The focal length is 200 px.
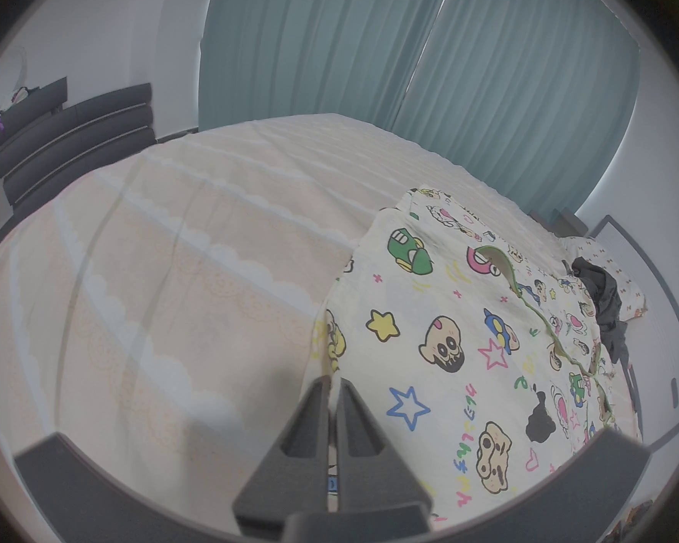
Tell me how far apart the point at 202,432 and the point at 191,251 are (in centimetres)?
11.3

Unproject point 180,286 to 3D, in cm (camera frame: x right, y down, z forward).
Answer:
(-9.7, 0.9, 9.9)

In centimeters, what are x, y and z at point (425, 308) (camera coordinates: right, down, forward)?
(6.5, 2.8, 14.3)

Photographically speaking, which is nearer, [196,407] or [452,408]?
[196,407]

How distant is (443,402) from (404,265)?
10.8 cm

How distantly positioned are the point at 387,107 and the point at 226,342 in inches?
59.17

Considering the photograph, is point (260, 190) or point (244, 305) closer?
point (244, 305)

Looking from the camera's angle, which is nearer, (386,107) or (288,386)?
(288,386)

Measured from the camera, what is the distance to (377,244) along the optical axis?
0.171 metres

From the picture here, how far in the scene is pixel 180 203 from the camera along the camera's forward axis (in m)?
0.148

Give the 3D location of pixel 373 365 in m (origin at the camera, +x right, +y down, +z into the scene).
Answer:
(0.019, 0.052, 0.103)

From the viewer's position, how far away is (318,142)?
1.287 ft

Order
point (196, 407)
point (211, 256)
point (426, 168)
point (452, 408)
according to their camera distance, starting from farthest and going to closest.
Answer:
point (426, 168) > point (211, 256) > point (452, 408) > point (196, 407)

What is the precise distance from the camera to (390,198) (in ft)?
0.902

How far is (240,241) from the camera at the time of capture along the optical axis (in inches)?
5.45

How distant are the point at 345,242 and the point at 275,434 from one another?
0.482ft

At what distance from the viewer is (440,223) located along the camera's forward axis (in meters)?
0.260

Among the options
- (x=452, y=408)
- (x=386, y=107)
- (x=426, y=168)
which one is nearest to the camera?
(x=452, y=408)

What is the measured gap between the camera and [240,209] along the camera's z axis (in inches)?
6.48

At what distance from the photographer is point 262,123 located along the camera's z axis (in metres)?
0.426

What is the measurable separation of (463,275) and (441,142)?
139.6 centimetres

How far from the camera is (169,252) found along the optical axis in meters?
0.112

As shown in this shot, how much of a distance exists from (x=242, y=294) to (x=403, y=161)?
21.45 inches
